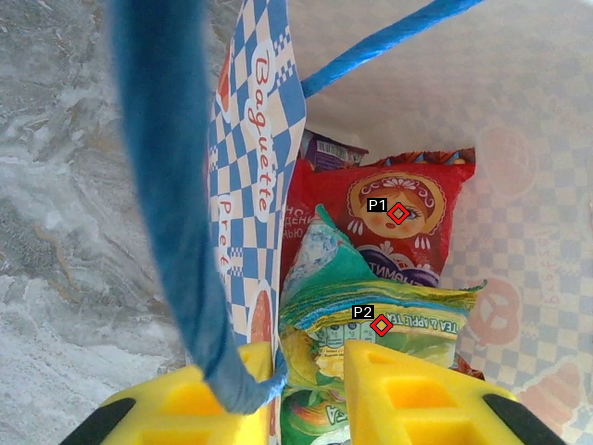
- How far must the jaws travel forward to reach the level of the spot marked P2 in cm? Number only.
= 7.1
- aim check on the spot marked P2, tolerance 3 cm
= no
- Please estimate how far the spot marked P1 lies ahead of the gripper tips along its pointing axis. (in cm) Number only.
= 16.4
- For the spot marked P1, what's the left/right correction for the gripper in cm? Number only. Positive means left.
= -6.5
